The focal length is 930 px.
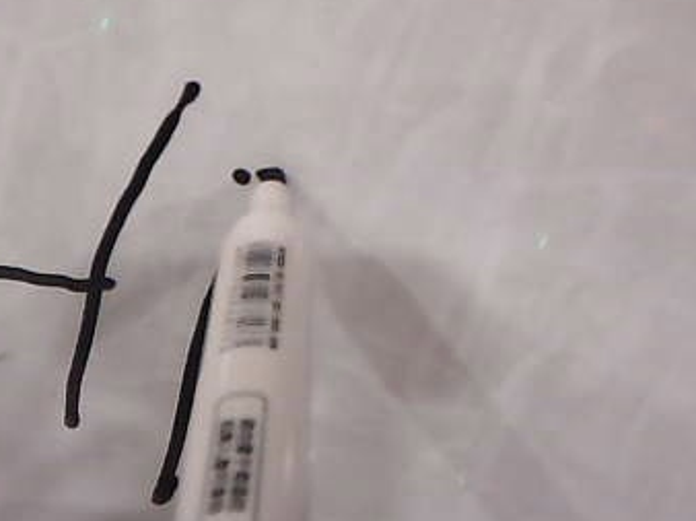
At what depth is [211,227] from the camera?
0.179 m

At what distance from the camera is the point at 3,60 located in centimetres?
17.1

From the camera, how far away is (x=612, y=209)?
0.168m

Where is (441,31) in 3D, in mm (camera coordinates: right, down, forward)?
(16, -39, 160)

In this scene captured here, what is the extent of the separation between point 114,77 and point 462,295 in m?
0.076

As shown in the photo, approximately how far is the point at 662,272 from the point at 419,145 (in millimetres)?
49

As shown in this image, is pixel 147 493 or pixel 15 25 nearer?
pixel 15 25

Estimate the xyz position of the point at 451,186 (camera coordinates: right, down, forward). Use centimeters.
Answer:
(1.9, -1.3, 17.0)

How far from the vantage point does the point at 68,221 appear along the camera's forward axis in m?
0.181

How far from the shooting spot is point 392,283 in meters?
0.178

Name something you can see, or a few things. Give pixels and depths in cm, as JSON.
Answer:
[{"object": "whiteboard", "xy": [612, 31], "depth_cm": 15.7}, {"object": "marker", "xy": [237, 404], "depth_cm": 11.5}]

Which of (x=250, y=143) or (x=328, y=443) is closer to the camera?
(x=250, y=143)

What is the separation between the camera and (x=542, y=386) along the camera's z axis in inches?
7.19

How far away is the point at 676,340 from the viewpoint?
176mm

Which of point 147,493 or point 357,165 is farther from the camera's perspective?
point 147,493

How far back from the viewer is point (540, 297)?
0.577 feet

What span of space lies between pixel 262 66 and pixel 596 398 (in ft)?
0.291

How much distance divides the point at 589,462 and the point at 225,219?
85 millimetres
